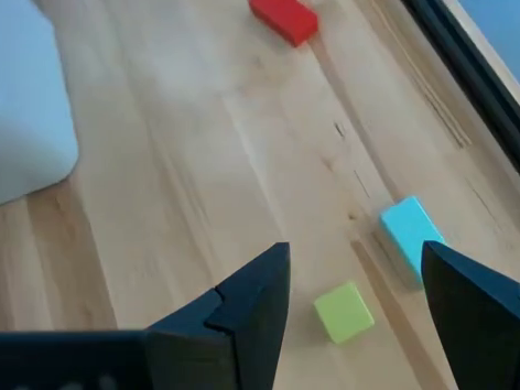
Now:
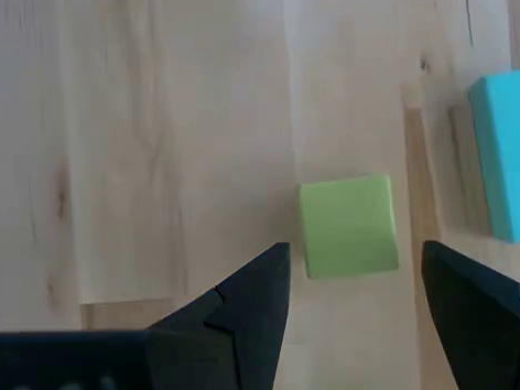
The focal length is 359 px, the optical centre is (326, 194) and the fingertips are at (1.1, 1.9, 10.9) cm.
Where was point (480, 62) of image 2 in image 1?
[378, 206]
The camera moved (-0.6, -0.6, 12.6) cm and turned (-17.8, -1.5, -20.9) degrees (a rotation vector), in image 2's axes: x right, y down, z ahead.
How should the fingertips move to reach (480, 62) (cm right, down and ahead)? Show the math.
In image 1: (378, 206)
Lens distortion: small
Corrected for the turn = (378, 206) rotated by (17.8, 1.5, 20.9) degrees = (402, 115)
Disparity in x = 402 - 480 = -78 px
Pixels from centre = 402 - 326 = 76 px
Depth = (focal length * move right - pixels from centre * move ahead) / disparity = (359 * (-0.6) - 76 * 12.6) / (-78) = (-215.4 - 957.6) / (-78) = -1173 / (-78) = 15.0 cm
Right of the camera = (x - centre x) * depth / focal length = (480 - 326) * 15.0 / 359 = 6.4 cm
Down from the camera = (y - centre y) * depth / focal length = (62 - 194) * 15.0 / 359 = -5.5 cm
From the fingertips = (right, down, depth) - fingertips = (6.4, -5.5, 15.0) - (1.1, 1.9, 10.9) = (5.3, -7.4, 4.1) cm
Between the fingers? no
